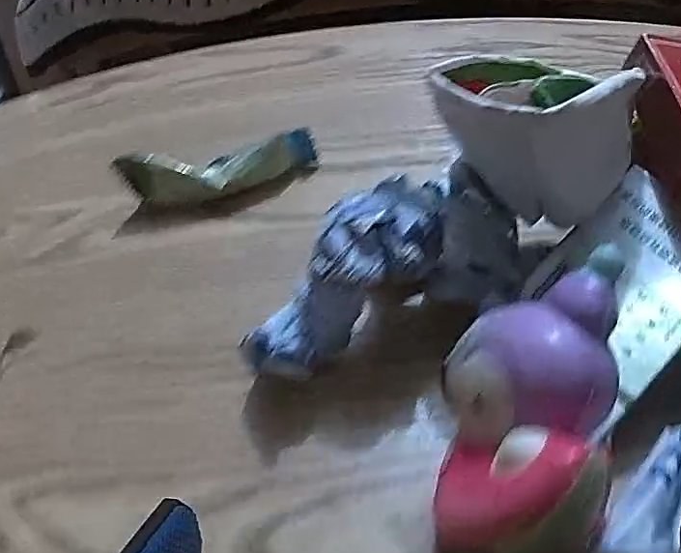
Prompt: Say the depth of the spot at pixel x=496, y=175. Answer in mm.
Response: About 192 millimetres.

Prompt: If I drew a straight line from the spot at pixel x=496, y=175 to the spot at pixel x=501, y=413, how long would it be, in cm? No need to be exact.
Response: About 9 centimetres.

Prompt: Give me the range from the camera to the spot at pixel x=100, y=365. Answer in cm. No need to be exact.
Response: About 23 centimetres.

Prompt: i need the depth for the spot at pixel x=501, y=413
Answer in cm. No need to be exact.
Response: About 13 centimetres.

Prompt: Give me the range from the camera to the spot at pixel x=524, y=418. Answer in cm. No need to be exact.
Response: About 13 centimetres.

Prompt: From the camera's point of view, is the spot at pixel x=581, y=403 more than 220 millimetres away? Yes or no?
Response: No.

